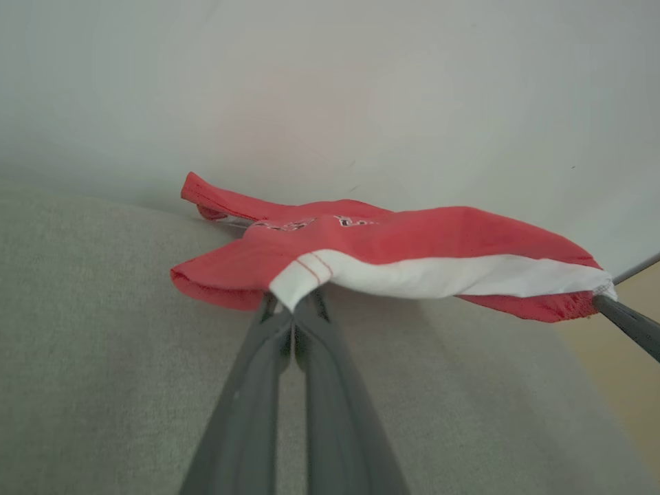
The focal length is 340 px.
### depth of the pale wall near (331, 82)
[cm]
35.2cm, roughly.

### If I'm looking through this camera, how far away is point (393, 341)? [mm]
Roughly 288mm.

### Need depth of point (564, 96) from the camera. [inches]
Looks like 18.6in.

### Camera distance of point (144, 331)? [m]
Roughly 0.167m.

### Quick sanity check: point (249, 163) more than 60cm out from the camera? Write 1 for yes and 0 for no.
0

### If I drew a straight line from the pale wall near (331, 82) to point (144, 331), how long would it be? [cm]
Straight line: 30.2cm.

